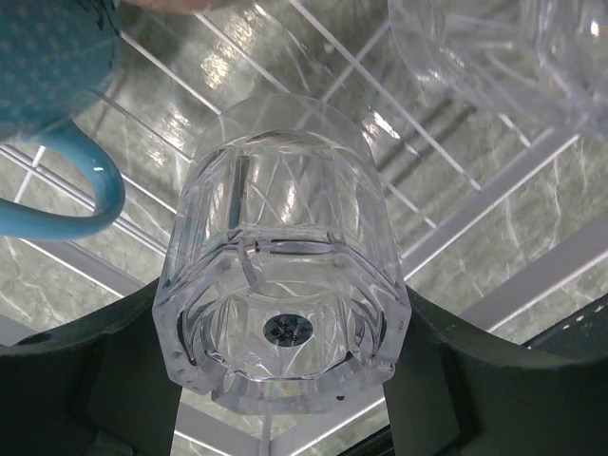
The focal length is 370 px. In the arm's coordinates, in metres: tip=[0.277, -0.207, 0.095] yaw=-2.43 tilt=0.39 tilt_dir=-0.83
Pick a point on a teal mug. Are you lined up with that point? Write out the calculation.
Teal mug: pixel (60, 45)
Going straight down, the gripper lands at: (287, 274)
Error right in the picture ≈ -0.069 m
Error up in the picture ≈ 0.082 m
Picture right, in the arm's axes = (cos(yaw), sin(yaw)) = (cos(-2.43), sin(-2.43)) = (-0.757, -0.653)
Picture up, in the arm's axes = (-sin(yaw), cos(yaw)) = (0.653, -0.757)
Move = error right × picture right + error up × picture up = -0.069 × (-0.757, -0.653) + 0.082 × (0.653, -0.757) = (0.106, -0.017) m
Target = tip + move = (0.277, -0.207) + (0.106, -0.017) = (0.383, -0.224) m
Distance to move = √(0.106² + (-0.017)²) = 0.107 m
Lined up (within 0.02 m)? 0.107 ≥ 0.02, so no
